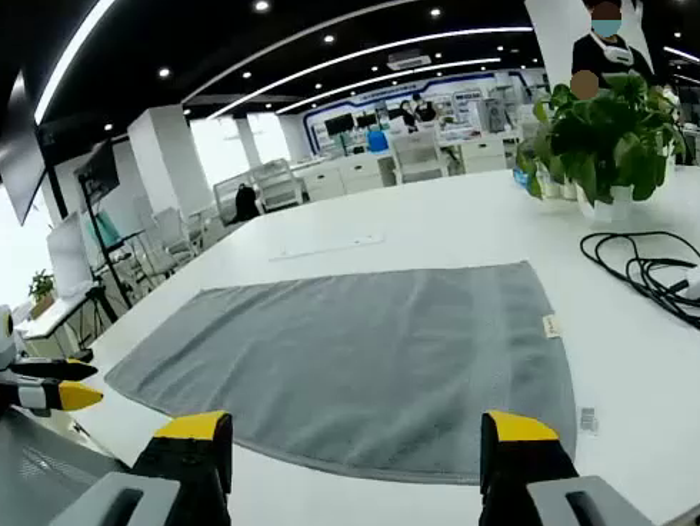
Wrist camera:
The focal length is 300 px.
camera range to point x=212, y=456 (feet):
0.2
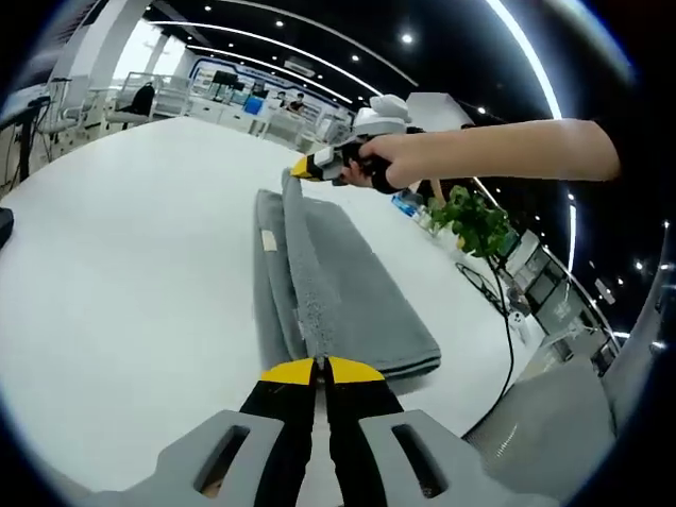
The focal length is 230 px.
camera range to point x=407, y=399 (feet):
0.5
